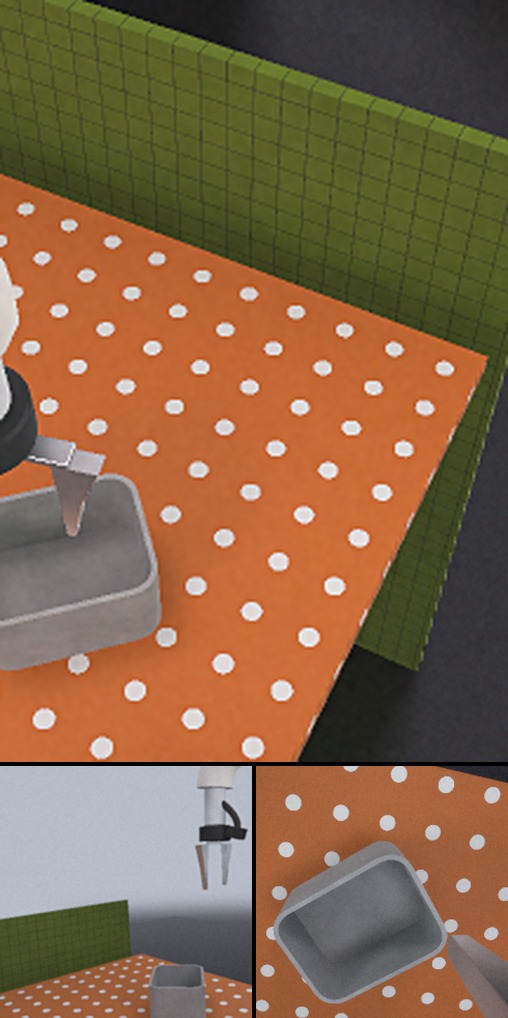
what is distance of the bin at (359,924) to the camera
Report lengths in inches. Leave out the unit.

16.6

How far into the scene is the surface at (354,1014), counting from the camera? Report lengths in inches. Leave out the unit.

18.4

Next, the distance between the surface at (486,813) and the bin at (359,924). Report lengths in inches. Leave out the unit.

8.1

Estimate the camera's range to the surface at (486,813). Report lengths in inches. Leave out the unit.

15.7

